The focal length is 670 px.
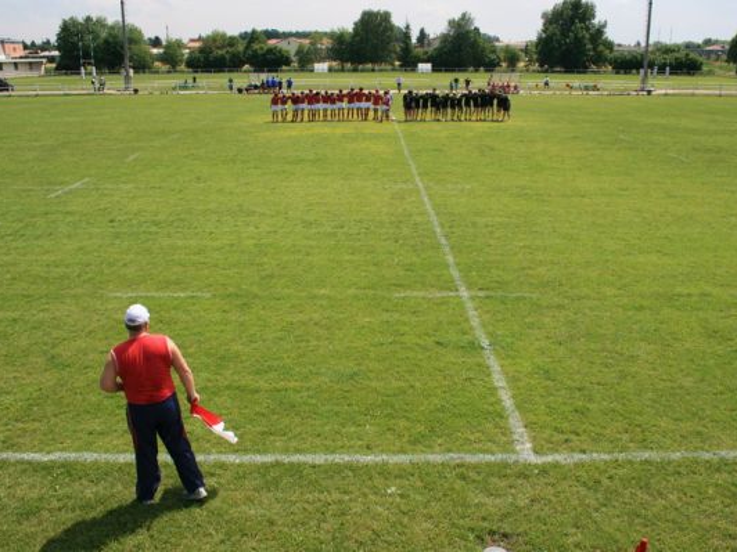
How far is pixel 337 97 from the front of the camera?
30775 millimetres

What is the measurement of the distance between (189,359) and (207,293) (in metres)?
2.10

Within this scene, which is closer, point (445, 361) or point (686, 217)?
point (445, 361)

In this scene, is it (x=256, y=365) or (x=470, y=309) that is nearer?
(x=256, y=365)

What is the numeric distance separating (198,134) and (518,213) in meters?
16.5

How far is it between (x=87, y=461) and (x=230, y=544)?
5.48 ft

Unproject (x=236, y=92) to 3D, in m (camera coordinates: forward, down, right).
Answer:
(53.64, -14.79, -10.62)

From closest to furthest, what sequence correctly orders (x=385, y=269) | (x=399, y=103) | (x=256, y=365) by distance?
(x=256, y=365) → (x=385, y=269) → (x=399, y=103)

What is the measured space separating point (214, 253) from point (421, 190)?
6.38 meters

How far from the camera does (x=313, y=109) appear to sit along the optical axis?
3094cm

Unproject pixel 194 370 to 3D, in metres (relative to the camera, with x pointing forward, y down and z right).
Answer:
(7.08, 1.00, -1.84)

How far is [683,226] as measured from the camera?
12846mm

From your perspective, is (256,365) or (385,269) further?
(385,269)

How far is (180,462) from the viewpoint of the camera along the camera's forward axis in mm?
4901

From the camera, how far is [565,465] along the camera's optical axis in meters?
5.45

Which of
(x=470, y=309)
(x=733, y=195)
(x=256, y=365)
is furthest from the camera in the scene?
(x=733, y=195)

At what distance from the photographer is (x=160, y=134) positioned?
26.4 m

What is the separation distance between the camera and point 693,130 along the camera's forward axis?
1112 inches

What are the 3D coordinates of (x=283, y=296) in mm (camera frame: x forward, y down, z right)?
(9230, 287, -1177)

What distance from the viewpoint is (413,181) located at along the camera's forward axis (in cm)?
1688

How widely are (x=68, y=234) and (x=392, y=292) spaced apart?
6665mm

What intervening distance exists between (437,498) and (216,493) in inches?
66.4

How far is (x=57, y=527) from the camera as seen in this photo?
476 cm
